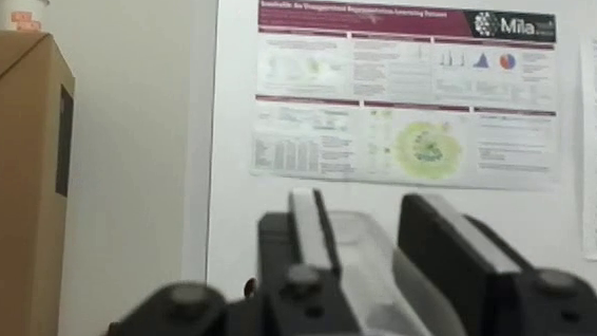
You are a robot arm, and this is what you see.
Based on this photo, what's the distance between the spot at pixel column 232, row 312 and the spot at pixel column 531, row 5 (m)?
1.41 meters
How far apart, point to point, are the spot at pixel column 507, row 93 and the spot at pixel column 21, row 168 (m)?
0.89 meters
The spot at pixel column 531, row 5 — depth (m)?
1.43 meters
